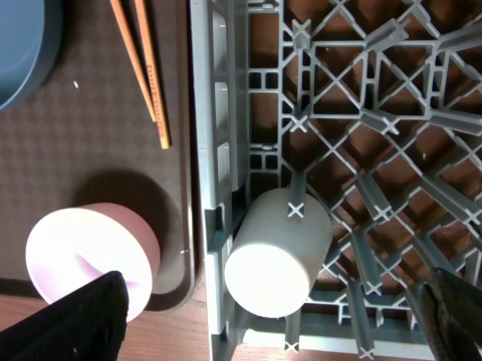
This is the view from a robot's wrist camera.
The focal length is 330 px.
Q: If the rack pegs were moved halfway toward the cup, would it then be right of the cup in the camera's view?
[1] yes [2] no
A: [1] yes
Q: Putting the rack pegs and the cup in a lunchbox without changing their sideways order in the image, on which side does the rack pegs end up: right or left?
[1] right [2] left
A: [1] right
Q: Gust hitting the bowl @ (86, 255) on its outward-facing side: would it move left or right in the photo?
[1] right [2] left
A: [1] right
